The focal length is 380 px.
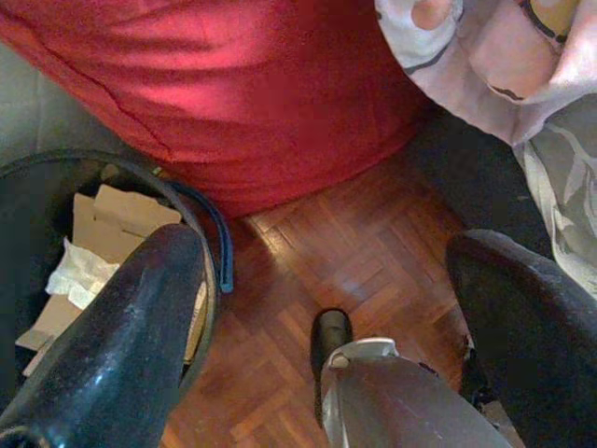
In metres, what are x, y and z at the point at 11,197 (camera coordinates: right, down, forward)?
(-0.313, -0.031, 0.401)

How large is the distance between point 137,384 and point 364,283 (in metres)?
0.584

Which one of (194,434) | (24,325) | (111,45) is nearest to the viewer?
(111,45)

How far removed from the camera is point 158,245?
0.269 feet

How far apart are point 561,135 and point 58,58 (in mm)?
401

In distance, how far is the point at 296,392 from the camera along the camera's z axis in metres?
0.610

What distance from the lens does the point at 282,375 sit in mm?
613

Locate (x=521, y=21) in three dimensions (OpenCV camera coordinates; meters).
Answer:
(0.141, -0.130, 0.232)

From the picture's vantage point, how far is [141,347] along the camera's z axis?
0.204 ft

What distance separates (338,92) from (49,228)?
38.3cm

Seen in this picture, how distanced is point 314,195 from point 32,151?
0.396m

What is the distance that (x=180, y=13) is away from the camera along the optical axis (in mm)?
203

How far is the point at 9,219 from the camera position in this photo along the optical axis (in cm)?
41.4

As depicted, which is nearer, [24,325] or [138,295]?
[138,295]

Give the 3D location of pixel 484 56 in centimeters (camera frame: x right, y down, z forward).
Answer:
(13.0, -11.9, 25.7)

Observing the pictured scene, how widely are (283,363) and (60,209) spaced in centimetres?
39.8

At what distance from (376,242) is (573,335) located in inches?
22.74

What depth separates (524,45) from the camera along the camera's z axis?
233 mm

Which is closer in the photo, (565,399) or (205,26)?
(565,399)

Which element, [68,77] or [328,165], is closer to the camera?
[68,77]

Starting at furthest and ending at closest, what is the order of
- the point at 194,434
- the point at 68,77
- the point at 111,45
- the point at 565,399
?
the point at 194,434, the point at 68,77, the point at 111,45, the point at 565,399

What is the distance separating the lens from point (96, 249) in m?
0.477

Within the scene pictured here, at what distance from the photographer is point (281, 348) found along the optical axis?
617 mm
